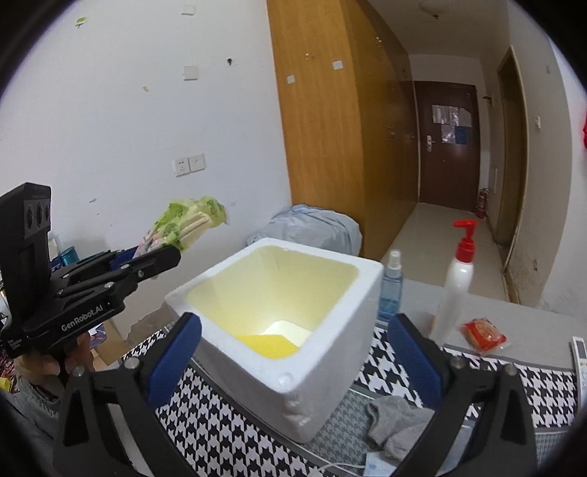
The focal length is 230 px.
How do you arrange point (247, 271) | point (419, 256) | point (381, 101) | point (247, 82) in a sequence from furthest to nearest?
point (419, 256) > point (381, 101) > point (247, 82) > point (247, 271)

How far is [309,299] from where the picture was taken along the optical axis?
305mm

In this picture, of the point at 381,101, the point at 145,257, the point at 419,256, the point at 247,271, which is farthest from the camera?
the point at 419,256

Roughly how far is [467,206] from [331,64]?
3.113 metres

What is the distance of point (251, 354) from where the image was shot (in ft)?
0.475

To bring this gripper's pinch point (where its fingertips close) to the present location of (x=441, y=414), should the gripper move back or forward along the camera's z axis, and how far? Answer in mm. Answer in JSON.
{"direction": "back", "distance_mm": 88}

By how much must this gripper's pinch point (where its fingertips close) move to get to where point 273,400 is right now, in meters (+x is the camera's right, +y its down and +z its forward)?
(-0.016, 0.072, 0.005)

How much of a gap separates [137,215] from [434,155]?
3745 mm

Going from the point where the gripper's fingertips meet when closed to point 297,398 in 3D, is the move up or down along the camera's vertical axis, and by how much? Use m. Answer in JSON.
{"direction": "down", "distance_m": 0.062}

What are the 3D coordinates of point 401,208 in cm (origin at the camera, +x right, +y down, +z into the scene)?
(119.8, -45.4, 227.2)

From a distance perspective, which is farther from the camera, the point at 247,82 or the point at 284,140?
the point at 284,140

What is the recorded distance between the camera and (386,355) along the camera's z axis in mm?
292

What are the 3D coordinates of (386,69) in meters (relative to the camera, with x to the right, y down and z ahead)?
(0.816, -1.594, 1.381)

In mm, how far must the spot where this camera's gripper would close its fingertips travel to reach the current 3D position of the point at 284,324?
244

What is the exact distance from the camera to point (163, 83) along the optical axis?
2.413 feet

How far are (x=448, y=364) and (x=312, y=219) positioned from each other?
4.686 feet

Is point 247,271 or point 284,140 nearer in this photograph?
point 247,271

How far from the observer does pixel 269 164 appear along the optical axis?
1.437 m

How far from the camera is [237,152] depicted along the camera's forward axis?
1.220 m

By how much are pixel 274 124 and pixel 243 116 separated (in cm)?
28.0

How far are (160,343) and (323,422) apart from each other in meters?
0.225

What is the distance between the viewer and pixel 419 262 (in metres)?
1.801

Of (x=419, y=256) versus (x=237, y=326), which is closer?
(x=237, y=326)

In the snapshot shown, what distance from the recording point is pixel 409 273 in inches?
66.18

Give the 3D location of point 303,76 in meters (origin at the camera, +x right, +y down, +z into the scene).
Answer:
(0.066, -1.133, 1.149)

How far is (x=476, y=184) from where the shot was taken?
2.514m

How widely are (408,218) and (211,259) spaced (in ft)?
8.368
